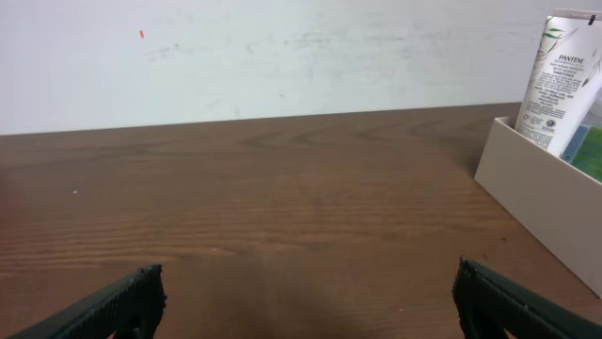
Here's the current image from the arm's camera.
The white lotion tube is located 13.6 inches from the end effector's fingertips.
